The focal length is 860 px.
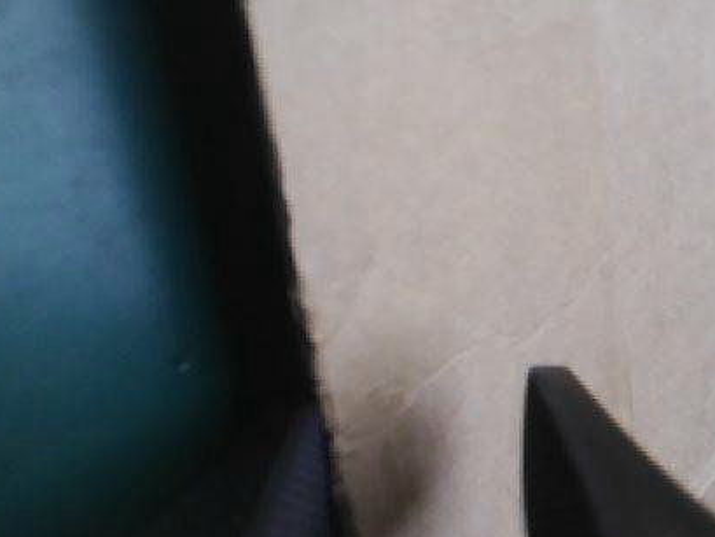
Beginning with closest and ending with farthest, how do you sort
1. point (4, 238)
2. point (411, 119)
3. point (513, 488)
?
1. point (4, 238)
2. point (411, 119)
3. point (513, 488)

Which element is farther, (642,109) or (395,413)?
(642,109)

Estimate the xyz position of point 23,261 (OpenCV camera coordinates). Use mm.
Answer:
(-32, -1, 87)

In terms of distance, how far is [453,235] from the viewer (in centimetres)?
12.5

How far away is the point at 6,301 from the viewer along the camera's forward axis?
0.087m

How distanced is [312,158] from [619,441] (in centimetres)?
4.7

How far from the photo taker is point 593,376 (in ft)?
0.563

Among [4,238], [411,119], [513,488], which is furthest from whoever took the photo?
[513,488]

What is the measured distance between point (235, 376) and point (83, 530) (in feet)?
0.075

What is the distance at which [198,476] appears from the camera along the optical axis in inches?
4.23

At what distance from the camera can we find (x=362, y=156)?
0.354 ft

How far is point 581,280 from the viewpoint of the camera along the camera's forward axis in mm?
160

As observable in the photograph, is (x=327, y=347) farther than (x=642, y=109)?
No

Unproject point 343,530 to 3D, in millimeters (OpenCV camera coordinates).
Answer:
(-2, 34, 118)

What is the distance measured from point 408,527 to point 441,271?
3.6 centimetres

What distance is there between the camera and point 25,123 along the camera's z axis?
85 millimetres

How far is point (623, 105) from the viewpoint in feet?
0.537

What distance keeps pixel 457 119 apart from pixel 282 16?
0.036m

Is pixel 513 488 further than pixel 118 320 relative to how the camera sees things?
Yes

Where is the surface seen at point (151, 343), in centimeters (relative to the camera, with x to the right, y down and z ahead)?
(-2.3, 0.8, 9.9)

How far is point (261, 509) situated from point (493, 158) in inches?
2.65

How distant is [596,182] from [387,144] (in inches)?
2.50

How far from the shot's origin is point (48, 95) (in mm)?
86
